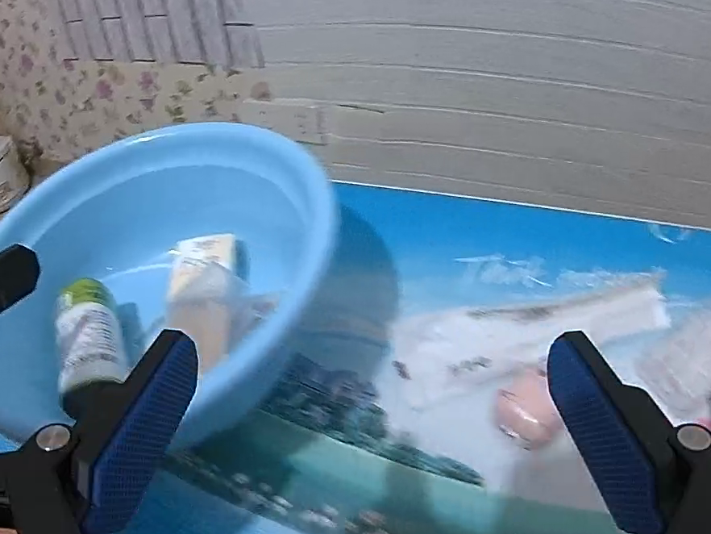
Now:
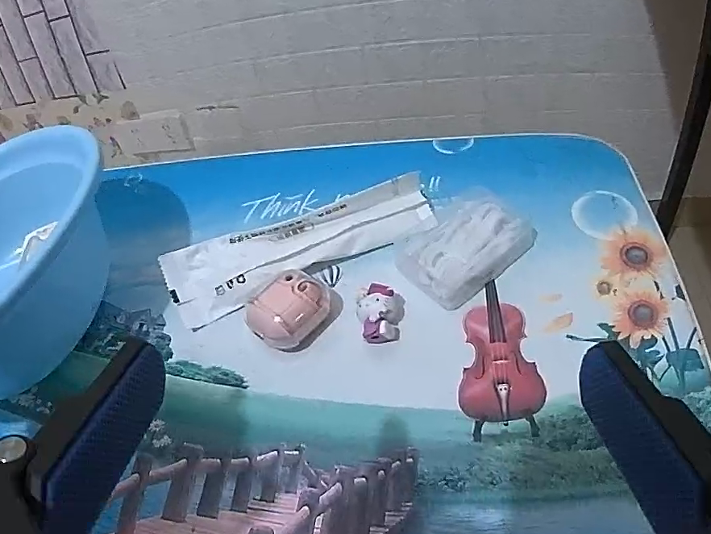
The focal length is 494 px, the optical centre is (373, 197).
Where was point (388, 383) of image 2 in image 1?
hidden
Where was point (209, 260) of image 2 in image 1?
[447, 335]
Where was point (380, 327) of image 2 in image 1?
hidden
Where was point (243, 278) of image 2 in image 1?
[485, 362]
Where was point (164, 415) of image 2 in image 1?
[381, 508]
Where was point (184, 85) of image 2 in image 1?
[330, 78]
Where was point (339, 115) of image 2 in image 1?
[490, 142]
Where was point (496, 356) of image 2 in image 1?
out of view
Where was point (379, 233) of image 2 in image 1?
[619, 329]
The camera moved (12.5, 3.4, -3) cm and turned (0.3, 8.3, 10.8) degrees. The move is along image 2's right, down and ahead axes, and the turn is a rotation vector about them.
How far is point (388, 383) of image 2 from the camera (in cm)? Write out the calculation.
Match in image 1: hidden, so can't triangulate
Estimated depth ≈ 25.3 cm
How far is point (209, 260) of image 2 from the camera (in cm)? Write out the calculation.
Match in image 1: (447, 335)
Lens distortion: too large to triangulate
Estimated depth ≈ 31.1 cm
